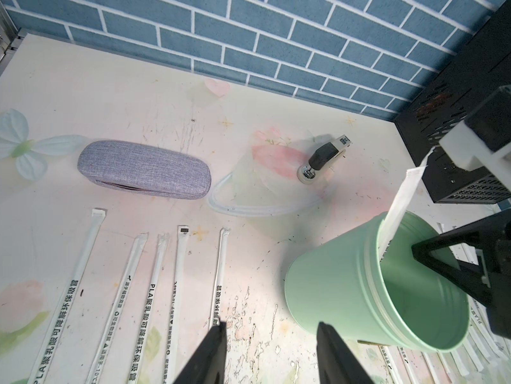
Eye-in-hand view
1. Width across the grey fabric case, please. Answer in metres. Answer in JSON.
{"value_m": 0.062}
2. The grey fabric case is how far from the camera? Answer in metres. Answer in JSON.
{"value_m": 0.278}
